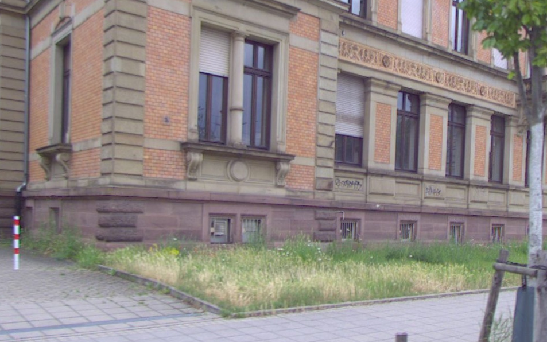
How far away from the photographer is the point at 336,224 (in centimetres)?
1519

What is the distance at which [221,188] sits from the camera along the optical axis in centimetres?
1320

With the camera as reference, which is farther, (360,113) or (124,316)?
(360,113)

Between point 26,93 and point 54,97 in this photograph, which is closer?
point 54,97

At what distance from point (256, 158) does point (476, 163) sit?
10.1 m

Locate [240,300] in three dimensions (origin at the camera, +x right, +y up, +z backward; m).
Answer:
(-0.45, -1.66, -7.55)

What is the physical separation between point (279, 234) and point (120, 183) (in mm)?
4118

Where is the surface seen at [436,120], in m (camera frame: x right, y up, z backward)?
(5.50, 1.64, -19.12)

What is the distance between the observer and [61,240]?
13.1m

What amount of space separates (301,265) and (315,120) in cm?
525

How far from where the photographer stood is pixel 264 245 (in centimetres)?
1229

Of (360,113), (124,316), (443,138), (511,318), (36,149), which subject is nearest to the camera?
(124,316)

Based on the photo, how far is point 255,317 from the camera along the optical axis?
23.2ft

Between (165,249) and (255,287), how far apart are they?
2989mm

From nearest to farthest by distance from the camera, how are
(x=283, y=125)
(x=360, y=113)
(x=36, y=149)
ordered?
(x=283, y=125)
(x=36, y=149)
(x=360, y=113)

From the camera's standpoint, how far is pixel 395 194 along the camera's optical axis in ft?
58.8

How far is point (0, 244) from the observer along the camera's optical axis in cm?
1629

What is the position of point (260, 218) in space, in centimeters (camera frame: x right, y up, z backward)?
(-31, -110, -1376)

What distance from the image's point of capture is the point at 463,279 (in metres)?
10.4

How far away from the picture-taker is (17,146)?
57.0 feet

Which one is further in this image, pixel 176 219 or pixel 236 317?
pixel 176 219

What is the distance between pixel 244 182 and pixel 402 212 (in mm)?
6484

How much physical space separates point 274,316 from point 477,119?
15.7m
